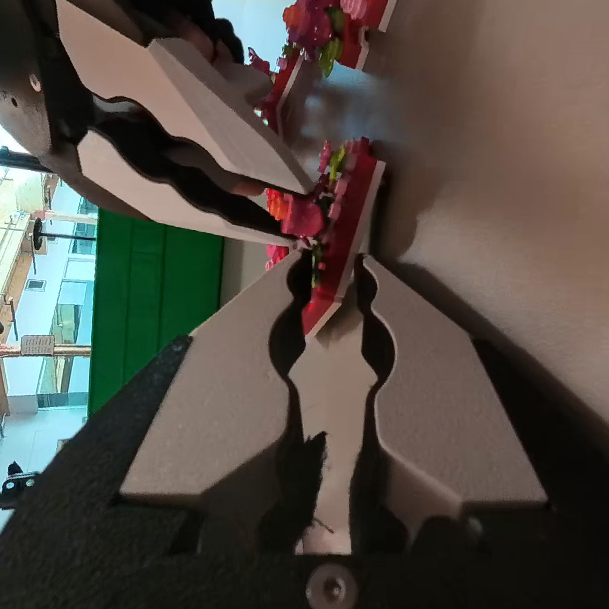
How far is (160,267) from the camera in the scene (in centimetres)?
37.0

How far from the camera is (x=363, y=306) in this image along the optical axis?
12.9cm

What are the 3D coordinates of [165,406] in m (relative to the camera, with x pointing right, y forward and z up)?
(-0.026, 0.080, -0.019)

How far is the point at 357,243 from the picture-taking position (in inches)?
5.58

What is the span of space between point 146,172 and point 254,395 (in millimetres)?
119

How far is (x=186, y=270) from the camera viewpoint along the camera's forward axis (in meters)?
0.38

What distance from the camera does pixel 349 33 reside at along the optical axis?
15.6 cm

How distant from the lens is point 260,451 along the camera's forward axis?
0.231 ft

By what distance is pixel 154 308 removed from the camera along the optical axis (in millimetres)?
373

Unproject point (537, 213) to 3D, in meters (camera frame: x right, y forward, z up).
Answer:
(0.051, 0.089, 0.020)

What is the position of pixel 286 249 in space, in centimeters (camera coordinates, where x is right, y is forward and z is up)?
(-0.8, 20.1, 2.7)

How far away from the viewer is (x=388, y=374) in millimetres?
92

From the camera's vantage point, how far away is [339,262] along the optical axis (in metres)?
0.14
